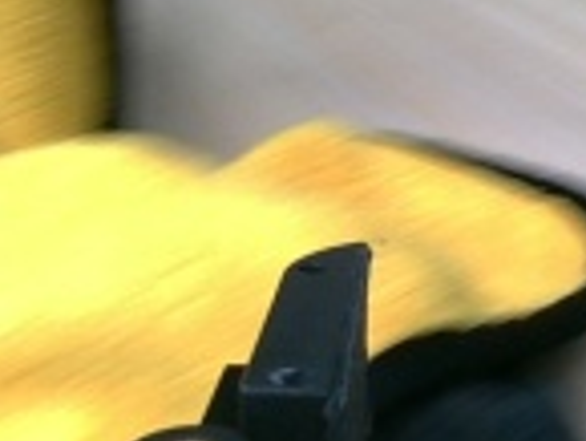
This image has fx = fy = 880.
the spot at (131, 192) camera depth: 0.181 m.
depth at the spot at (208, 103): 0.267 m.
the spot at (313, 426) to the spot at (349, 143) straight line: 0.154 m.
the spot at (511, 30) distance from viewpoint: 0.258 m.
